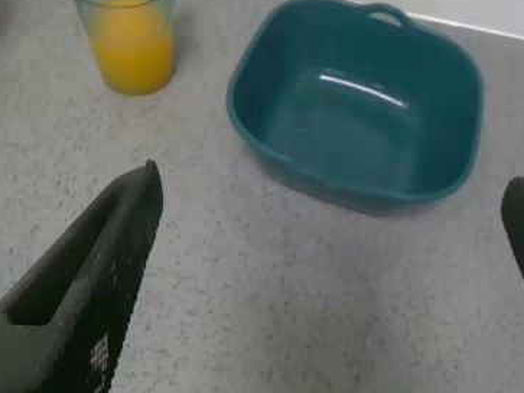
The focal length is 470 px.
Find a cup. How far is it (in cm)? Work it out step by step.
Position in the image: (124, 20)
Edges: (83, 20), (172, 20)
Size in the image = 172 - 83 = 89 px
Physical size ≈ 7.4 cm
Distance = focal length * physical size / size in the image = 470 * 7.4 / 89 = 39.1 cm
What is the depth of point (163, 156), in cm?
43.6
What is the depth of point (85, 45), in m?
0.49
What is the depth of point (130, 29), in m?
0.40
